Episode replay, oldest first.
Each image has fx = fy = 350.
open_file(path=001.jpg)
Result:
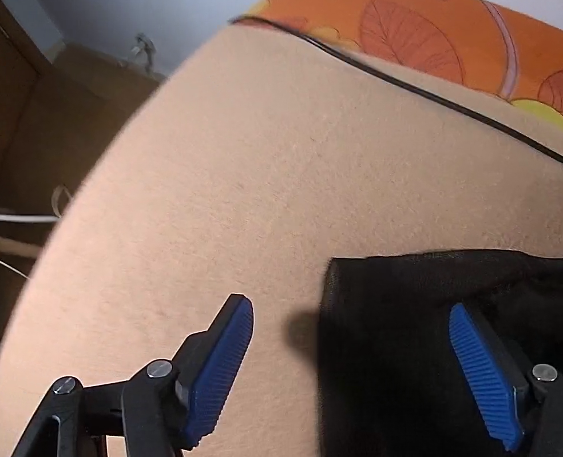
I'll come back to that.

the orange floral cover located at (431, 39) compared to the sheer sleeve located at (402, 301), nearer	The sheer sleeve.
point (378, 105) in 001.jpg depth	163 mm.
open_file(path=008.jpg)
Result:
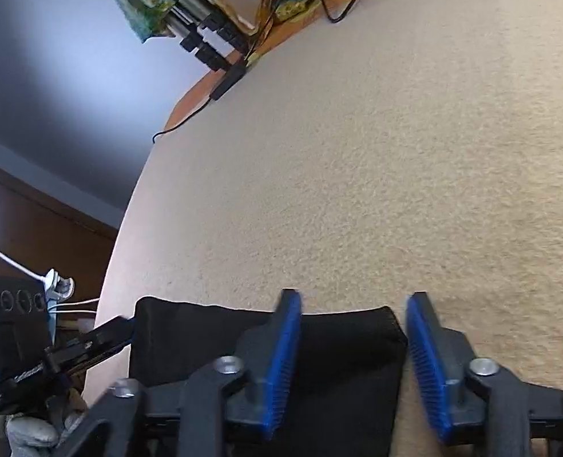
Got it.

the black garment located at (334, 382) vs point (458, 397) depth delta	67 mm.
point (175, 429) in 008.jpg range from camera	70 mm.
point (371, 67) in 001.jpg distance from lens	174 mm.
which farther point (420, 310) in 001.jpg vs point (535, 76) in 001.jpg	Point (535, 76) in 001.jpg.
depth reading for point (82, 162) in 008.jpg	1140 mm.
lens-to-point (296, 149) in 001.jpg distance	161 mm.
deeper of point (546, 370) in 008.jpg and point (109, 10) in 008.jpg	Point (109, 10) in 008.jpg.
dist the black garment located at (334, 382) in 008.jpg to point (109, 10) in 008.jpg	646 mm.
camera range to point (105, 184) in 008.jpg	1274 mm.
